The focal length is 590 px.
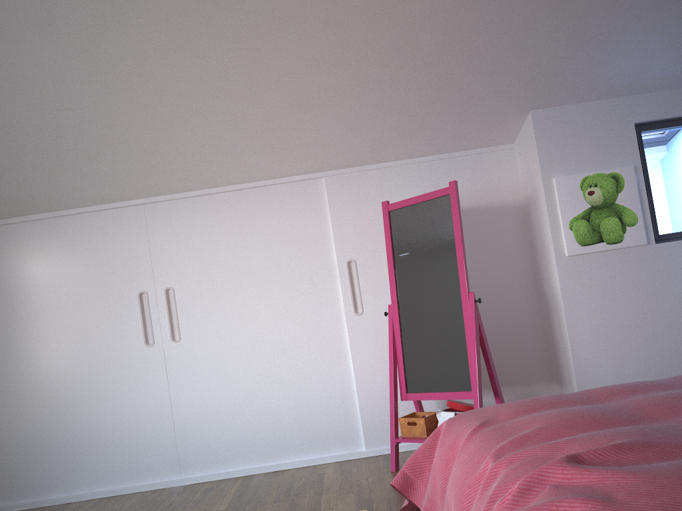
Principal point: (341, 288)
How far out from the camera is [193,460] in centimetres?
358

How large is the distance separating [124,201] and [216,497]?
1.84 m

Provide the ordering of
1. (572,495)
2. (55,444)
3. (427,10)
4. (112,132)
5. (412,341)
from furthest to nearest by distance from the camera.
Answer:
(55,444), (412,341), (112,132), (427,10), (572,495)

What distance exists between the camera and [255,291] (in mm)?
3630

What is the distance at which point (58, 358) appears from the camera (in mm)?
3606

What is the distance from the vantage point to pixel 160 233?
143 inches

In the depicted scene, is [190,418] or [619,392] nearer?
[619,392]

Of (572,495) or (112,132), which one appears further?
(112,132)

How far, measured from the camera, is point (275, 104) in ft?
9.44

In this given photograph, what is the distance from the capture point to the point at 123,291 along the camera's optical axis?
363 cm

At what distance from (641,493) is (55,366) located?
3.40 metres

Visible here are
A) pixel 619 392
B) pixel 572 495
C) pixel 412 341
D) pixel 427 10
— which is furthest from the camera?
pixel 412 341

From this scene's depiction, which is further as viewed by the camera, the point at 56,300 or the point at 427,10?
the point at 56,300

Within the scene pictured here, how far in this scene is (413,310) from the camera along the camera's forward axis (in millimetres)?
3256

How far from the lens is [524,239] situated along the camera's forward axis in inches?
143

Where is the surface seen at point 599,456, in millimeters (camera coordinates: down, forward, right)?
(387, 1355, 593)

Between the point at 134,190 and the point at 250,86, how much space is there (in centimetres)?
118

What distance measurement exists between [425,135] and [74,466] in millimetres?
2883

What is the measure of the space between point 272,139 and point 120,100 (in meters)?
0.81

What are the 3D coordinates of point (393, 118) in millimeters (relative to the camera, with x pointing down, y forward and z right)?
(-909, 3165, 284)

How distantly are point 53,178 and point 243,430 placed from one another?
1.80 m

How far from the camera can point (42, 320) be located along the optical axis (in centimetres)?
362

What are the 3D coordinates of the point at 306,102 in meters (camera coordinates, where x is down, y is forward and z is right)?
(-0.91, 2.90, -0.17)
